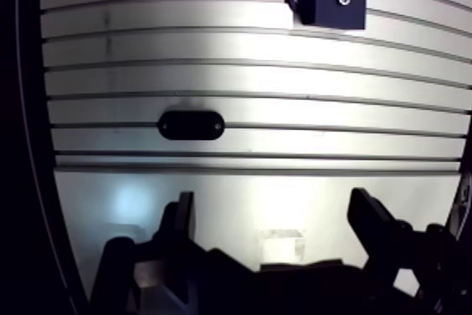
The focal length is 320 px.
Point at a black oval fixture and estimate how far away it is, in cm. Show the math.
Pixel: (184, 125)
Edges: (157, 125), (223, 125)
Size in the image = 223 - 157 = 66 px
Physical size: about 10.4 cm
Distance = focal length * physical size / size in the image = 320 * 10.4 / 66 = 50.4 cm
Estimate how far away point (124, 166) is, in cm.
53.4
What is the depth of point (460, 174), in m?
0.523
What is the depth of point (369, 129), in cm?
50.7
